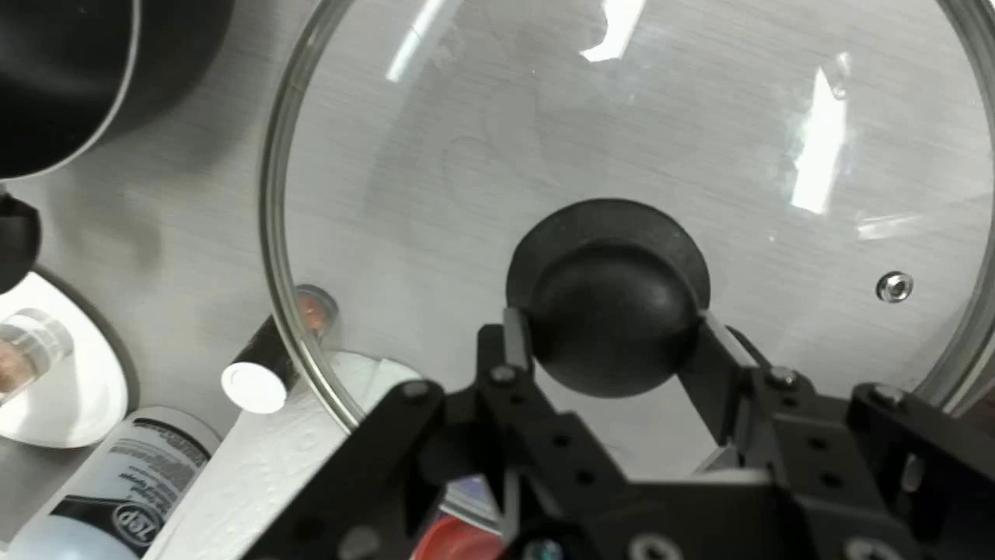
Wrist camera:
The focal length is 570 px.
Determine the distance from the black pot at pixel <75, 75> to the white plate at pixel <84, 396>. 296 millimetres.
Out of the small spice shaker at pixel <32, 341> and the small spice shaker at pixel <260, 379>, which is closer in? The small spice shaker at pixel <260, 379>.
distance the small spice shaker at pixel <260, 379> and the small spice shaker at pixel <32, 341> 240 millimetres.
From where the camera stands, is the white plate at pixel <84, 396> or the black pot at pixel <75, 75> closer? The black pot.
